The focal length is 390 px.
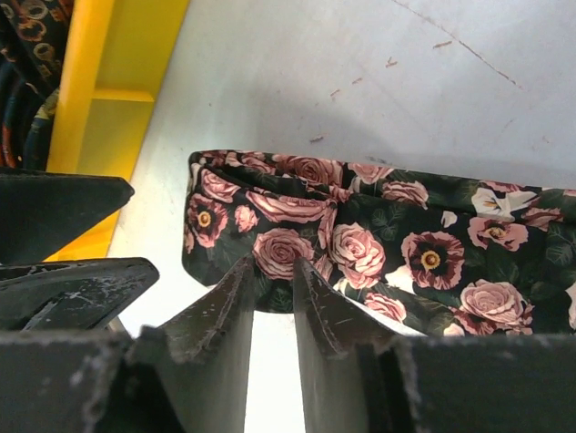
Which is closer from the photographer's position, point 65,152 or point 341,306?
point 341,306

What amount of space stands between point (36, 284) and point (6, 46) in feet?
0.430

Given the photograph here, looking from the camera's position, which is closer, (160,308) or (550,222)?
(550,222)

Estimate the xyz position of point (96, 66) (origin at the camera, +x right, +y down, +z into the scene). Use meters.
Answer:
(-0.092, -0.072, 0.184)

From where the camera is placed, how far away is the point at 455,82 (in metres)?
0.140

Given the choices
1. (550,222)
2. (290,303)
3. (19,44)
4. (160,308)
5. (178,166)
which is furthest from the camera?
(160,308)

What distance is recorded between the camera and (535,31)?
123mm

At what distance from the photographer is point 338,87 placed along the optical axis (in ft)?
0.549

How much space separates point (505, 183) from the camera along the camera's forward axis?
133 millimetres

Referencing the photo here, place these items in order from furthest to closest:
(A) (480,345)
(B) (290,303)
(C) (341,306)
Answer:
(B) (290,303)
(C) (341,306)
(A) (480,345)

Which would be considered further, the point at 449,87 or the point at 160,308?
the point at 160,308

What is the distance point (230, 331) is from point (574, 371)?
0.259ft

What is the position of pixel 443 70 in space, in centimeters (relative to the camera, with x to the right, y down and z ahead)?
(5.6, -5.2, 14.1)

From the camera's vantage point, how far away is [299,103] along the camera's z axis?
0.181m

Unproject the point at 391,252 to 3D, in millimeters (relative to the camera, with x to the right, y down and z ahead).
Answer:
(40, 14, 155)

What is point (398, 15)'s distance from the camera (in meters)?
0.147

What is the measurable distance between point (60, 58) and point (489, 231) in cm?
20.8

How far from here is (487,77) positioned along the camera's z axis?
0.438 ft

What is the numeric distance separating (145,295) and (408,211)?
224 mm

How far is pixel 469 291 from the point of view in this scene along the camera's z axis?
13.6 cm

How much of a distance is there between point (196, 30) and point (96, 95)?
64 millimetres

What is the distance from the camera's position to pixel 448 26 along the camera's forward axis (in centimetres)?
13.8
